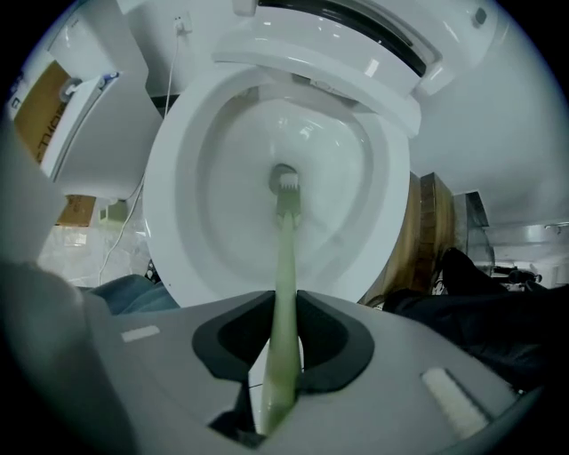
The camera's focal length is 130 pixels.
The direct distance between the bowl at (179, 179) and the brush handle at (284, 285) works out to 0.155 meters.
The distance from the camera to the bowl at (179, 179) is 0.118 meters.
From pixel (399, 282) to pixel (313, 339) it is 0.710 meters.
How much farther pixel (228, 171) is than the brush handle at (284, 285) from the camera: 0.127 meters.
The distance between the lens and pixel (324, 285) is 0.140 meters.
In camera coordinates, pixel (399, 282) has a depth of 0.507 meters.
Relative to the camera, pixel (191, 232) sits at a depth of 0.128 meters.
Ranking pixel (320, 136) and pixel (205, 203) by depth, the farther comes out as pixel (320, 136).
